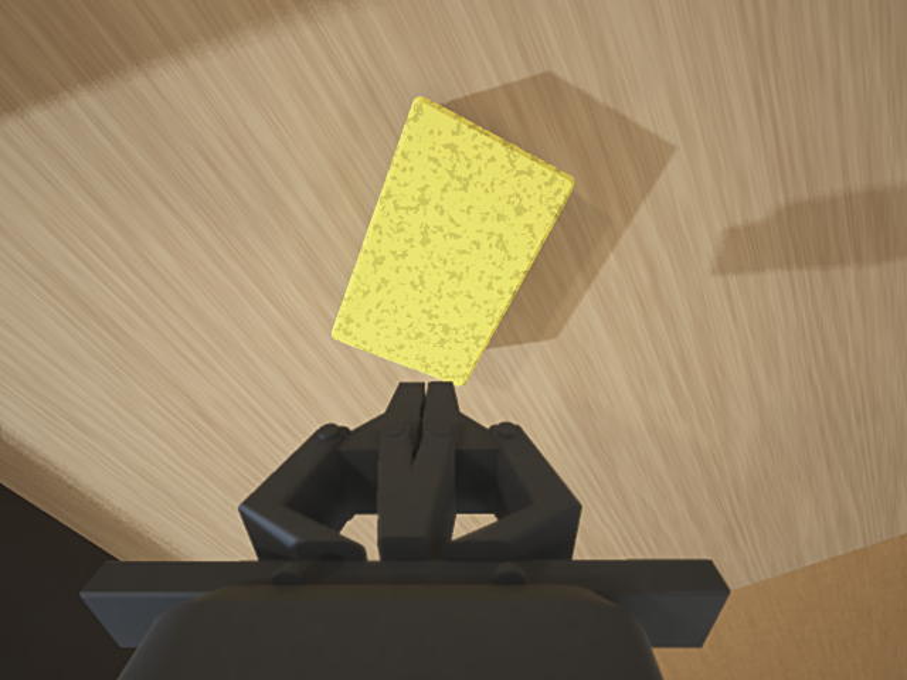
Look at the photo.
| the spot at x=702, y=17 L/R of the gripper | right |
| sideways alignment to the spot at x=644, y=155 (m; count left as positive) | -0.09 |
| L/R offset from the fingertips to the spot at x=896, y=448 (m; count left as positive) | -0.30 |
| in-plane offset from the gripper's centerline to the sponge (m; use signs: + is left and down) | (-0.01, -0.04) |
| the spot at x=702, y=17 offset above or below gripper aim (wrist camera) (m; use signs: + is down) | -0.12 |
